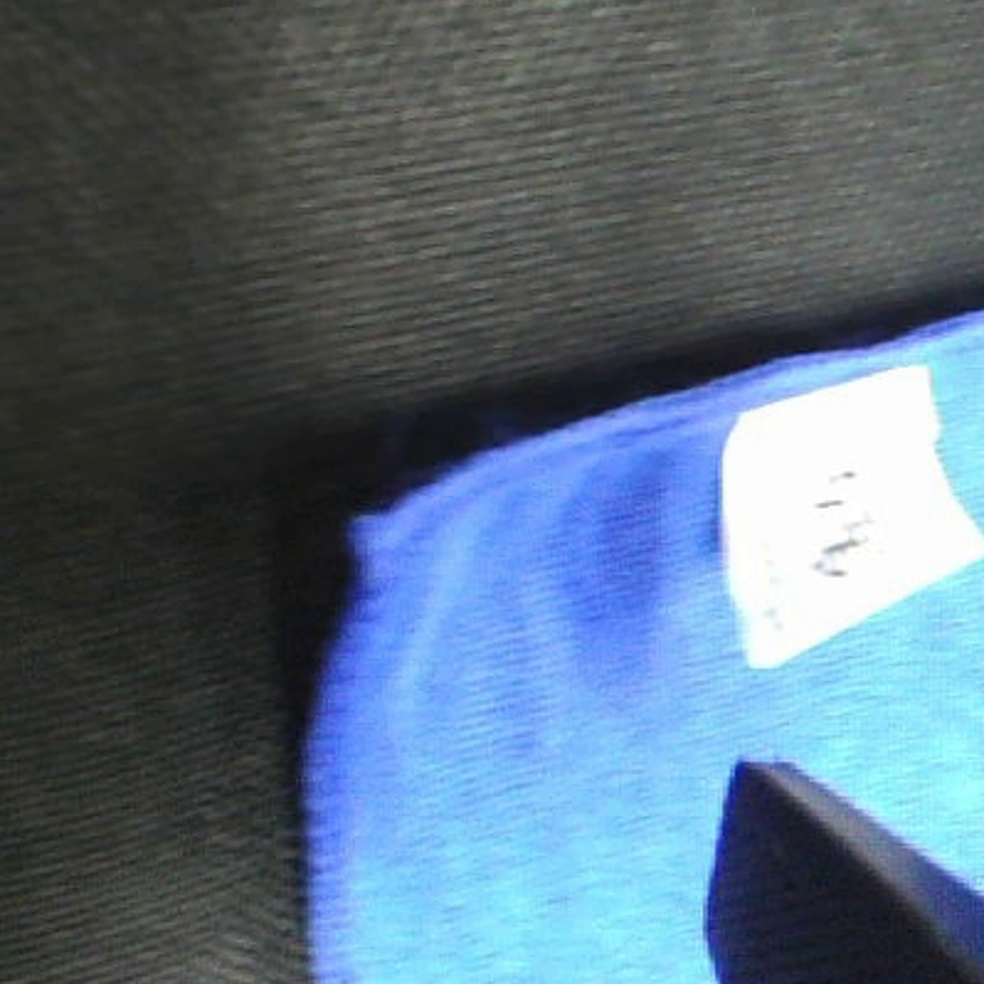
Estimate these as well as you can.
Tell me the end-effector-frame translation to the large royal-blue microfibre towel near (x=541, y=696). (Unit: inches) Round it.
right: 1, up: 0, forward: 1
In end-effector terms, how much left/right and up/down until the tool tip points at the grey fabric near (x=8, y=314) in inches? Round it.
left: 1, up: 2
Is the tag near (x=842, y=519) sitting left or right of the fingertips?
right
